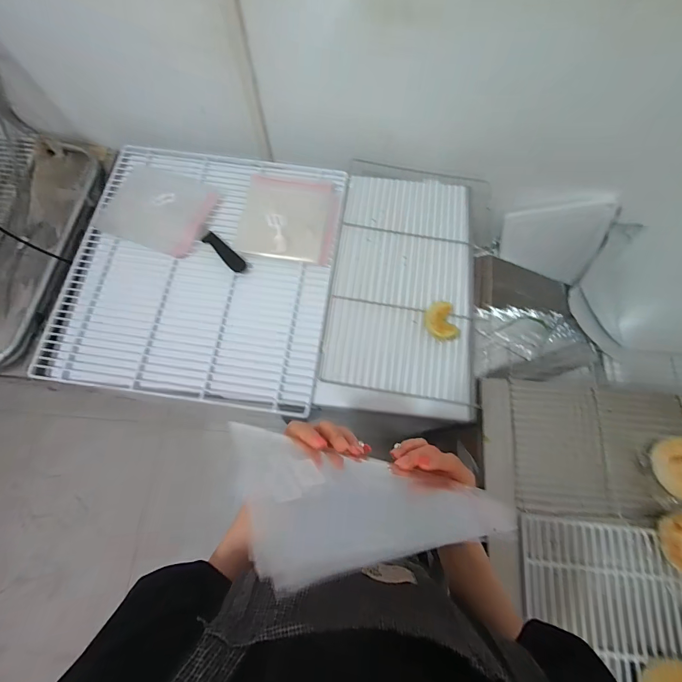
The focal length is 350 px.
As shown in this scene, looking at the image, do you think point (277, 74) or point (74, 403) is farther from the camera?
point (74, 403)

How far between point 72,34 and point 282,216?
0.490m

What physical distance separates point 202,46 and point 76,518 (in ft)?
5.008

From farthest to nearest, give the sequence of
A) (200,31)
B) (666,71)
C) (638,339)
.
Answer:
1. (638,339)
2. (666,71)
3. (200,31)

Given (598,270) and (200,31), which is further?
(598,270)

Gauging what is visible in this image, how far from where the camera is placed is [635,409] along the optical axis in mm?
741

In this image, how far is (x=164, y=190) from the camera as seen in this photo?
2.433 ft

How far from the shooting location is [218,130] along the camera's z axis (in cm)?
78.7

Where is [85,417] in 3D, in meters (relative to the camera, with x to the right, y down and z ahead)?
(-0.989, 0.297, 1.339)

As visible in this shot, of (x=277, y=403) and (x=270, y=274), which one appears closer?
(x=277, y=403)

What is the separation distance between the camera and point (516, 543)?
60.2 cm

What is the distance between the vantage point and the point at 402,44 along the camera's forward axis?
0.612 m

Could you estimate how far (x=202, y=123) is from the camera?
780mm

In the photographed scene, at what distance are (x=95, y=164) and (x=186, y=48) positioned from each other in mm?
348

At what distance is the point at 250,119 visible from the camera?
0.742 m

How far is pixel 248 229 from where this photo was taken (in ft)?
2.373

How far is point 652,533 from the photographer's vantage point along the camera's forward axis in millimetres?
592

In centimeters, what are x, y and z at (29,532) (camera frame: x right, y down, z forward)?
(-109.9, 67.6, 122.1)

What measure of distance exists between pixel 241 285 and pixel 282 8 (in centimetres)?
45.4

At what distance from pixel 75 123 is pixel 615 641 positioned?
1.453m

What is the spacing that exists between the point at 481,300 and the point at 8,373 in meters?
1.259

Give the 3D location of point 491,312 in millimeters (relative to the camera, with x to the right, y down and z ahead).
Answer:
(507, -97, 1171)

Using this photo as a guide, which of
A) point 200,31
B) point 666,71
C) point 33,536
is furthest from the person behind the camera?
point 33,536
